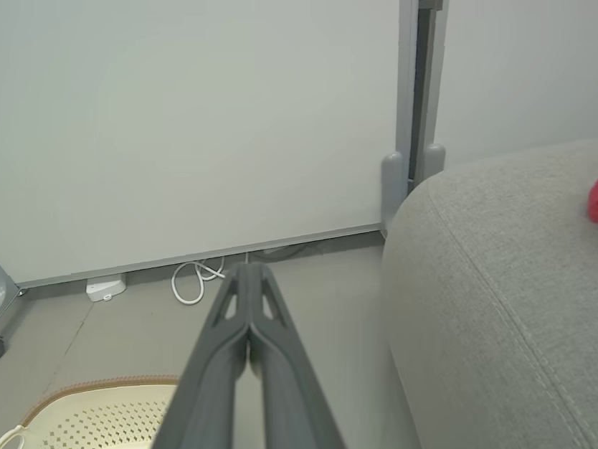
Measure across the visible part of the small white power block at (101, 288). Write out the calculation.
Real span ≈ 9.9 cm
Edges: (86, 291), (125, 285)
Span in pixels = √((125 − 86)² + (291 − 285)²) = 39 px
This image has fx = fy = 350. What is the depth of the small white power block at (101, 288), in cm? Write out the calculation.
Depth = focal length × real span ÷ span in pixels = 350 × 9.9 ÷ 39 = 88.8 cm
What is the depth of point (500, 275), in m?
0.264
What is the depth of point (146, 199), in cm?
73.9
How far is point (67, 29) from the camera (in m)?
0.548
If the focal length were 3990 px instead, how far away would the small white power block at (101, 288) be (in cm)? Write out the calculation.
Depth = focal length × real span ÷ span in pixels = 3990 × 9.9 ÷ 39 = 1012.8 cm
